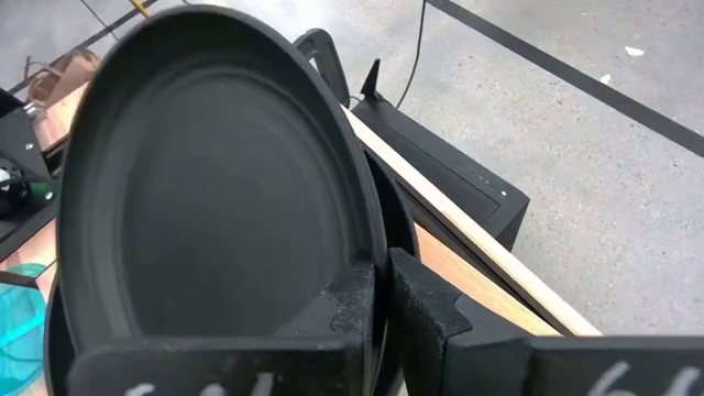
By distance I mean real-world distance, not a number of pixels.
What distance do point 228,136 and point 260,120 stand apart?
1.8 cm

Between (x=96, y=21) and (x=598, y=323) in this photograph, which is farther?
(x=96, y=21)

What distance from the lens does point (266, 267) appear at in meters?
0.139

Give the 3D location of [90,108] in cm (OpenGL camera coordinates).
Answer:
(-12.1, 4.3, -16.5)

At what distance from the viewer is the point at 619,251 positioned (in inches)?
43.61

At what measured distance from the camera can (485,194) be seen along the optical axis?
744mm

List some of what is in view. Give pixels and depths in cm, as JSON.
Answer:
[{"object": "top black plate", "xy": [209, 188], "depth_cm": 15.3}]

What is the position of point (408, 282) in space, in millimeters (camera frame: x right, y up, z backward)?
(14, -19, -82)

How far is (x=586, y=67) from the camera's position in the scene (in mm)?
1410

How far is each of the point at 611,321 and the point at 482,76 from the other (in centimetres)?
100.7

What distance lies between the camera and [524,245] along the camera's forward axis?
1171mm

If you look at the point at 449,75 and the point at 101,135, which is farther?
the point at 449,75

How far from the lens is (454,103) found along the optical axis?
145.2 centimetres

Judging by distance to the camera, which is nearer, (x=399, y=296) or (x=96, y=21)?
(x=399, y=296)

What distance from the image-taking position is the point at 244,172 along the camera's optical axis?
0.143m

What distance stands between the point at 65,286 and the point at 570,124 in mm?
1535

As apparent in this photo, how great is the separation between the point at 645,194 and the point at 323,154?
4.715ft

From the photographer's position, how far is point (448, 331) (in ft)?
0.200
